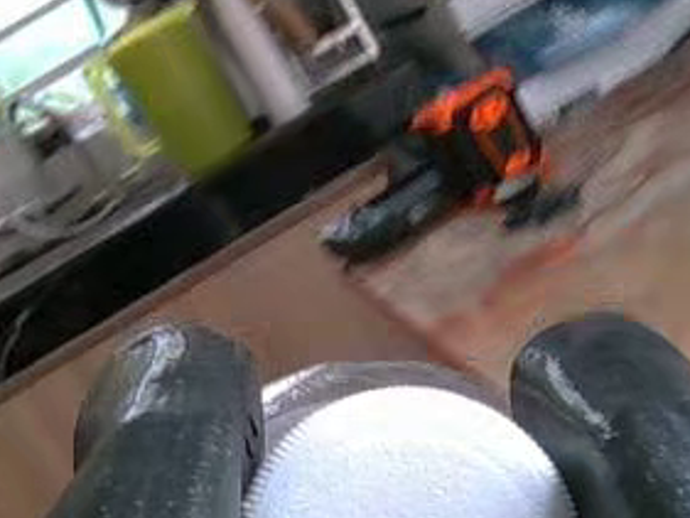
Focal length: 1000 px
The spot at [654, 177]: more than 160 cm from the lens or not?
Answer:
Nope
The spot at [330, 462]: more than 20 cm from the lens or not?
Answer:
Nope
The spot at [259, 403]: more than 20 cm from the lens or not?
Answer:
Nope
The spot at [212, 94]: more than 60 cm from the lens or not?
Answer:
Yep
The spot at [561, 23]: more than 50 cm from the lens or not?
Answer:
Yep
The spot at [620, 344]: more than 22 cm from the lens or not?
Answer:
Nope
